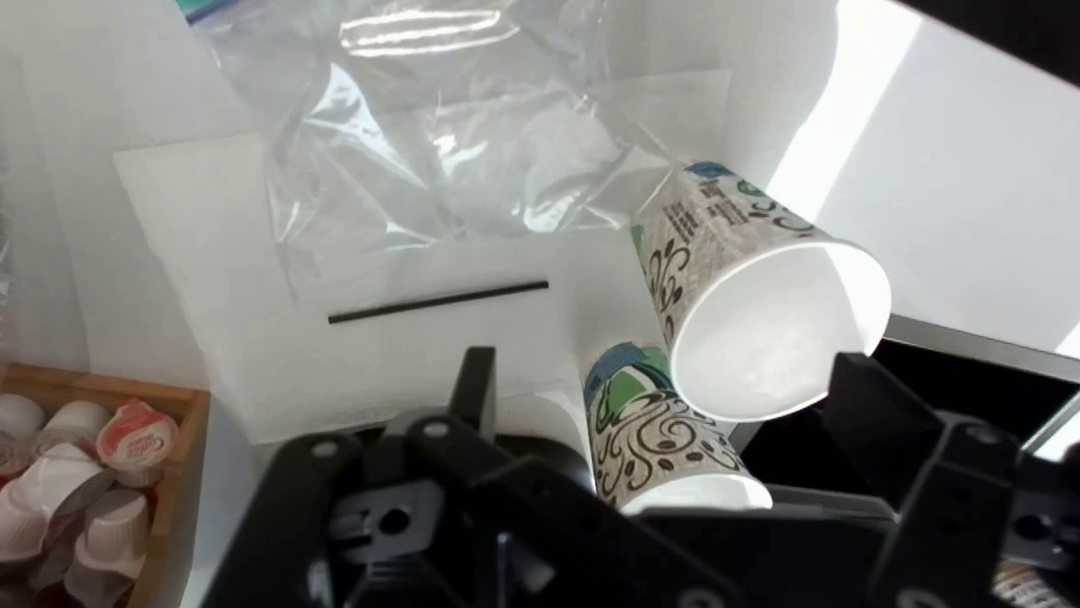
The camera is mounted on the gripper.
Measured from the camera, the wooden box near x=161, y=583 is 31.9 cm away.
